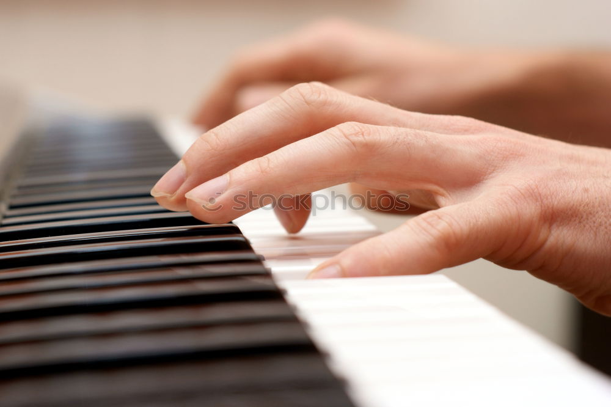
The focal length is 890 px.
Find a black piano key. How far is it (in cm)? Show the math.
Location: (91, 176)
Endpoints: (16, 183), (166, 170)
Apparent span = √((166 - 16)² + (183 - 170)²) = 151 px
True span ≈ 8.5 cm
Distance from the camera = focal length · true span / apparent span = 890 · 8.5 / 151 = 50.1 cm
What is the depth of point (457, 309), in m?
0.299
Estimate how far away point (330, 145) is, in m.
0.377
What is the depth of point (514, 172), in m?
0.401
